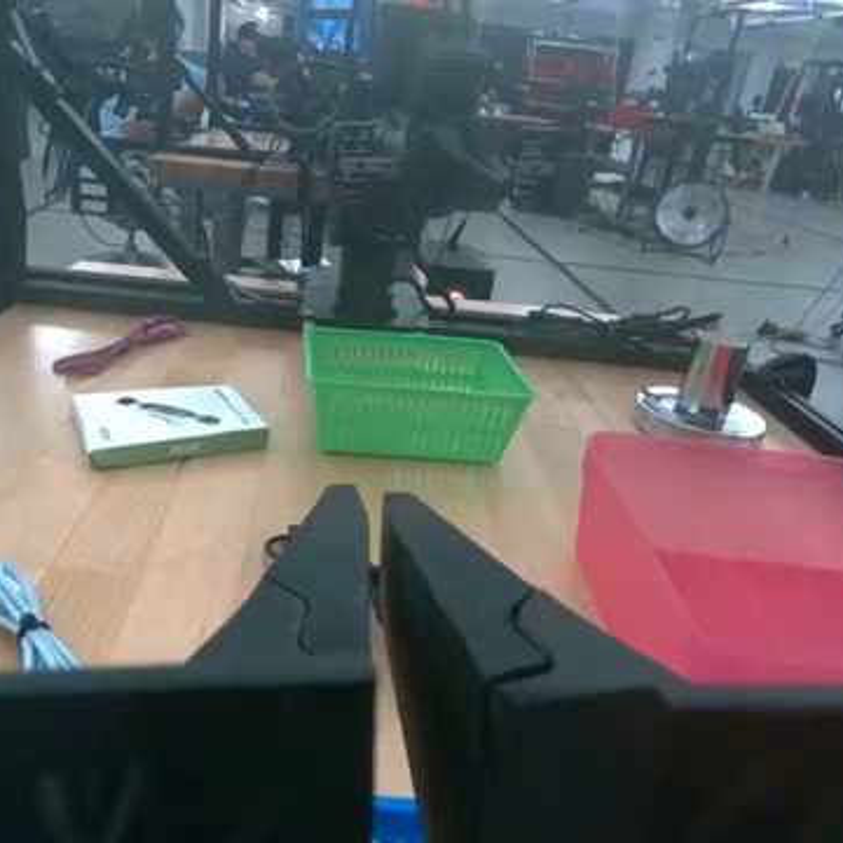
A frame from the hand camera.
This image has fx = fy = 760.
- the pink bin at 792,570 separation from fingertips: 425 mm
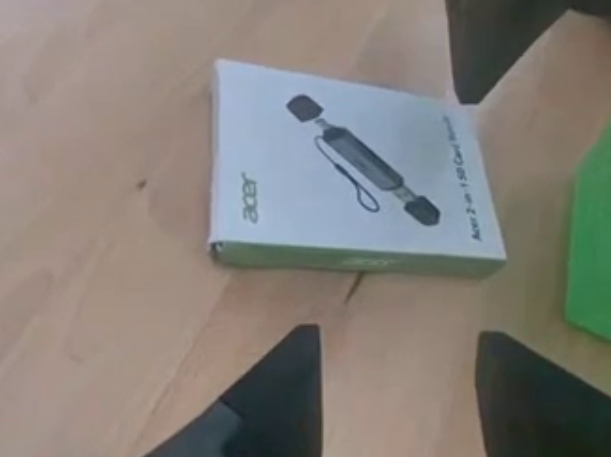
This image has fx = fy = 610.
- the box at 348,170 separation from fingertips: 143 mm
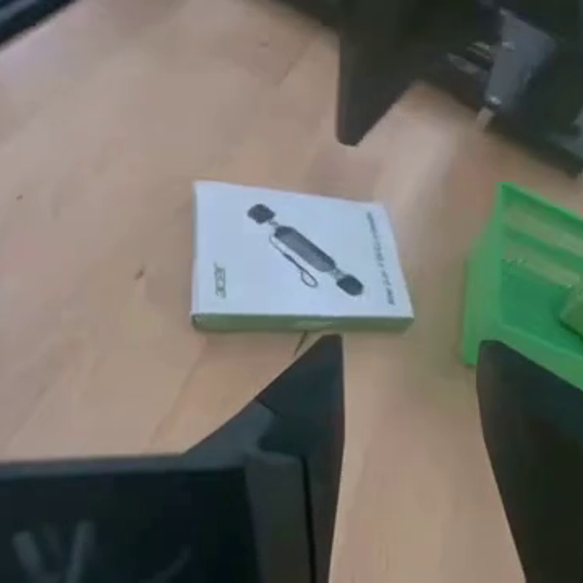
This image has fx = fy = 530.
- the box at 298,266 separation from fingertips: 182 mm
